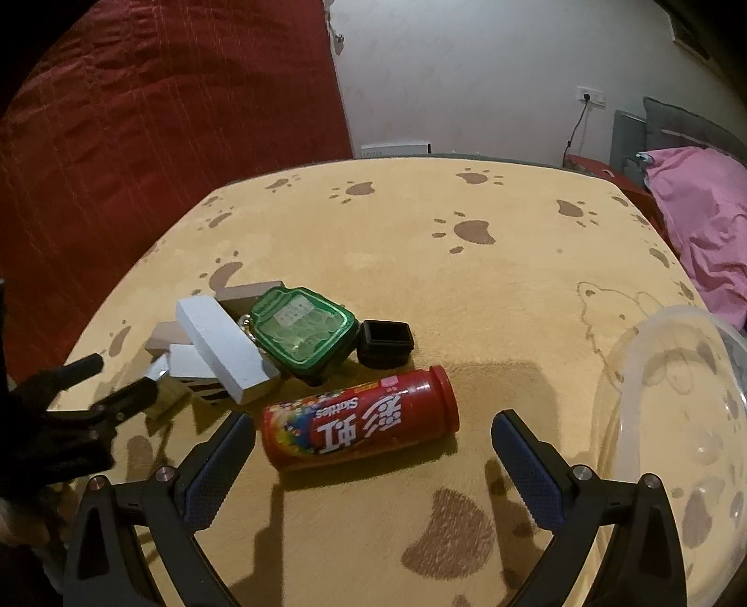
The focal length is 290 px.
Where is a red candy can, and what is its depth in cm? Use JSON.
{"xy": [395, 412], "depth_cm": 12.0}
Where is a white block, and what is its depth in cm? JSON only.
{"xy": [247, 376], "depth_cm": 15.0}
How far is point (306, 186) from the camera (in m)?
0.38
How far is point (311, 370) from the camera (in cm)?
13.2
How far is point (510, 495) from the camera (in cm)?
10.9
